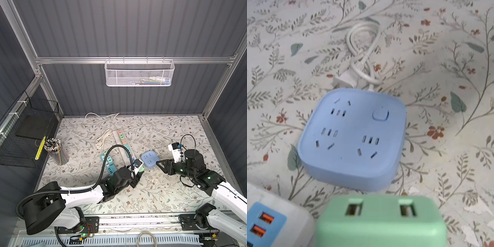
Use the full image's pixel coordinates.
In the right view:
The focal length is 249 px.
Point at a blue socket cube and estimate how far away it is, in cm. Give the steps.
Position in the image: (352, 136)
Edges: (305, 127), (402, 148)
Apparent span = √((402 - 305)² + (148 - 127)²) = 99 px
Real span ≈ 9.9 cm
Depth = focal length · real span / apparent span = 249 · 9.9 / 99 = 24.9 cm
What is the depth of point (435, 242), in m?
0.072
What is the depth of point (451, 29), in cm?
38.6
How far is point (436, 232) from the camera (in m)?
0.072
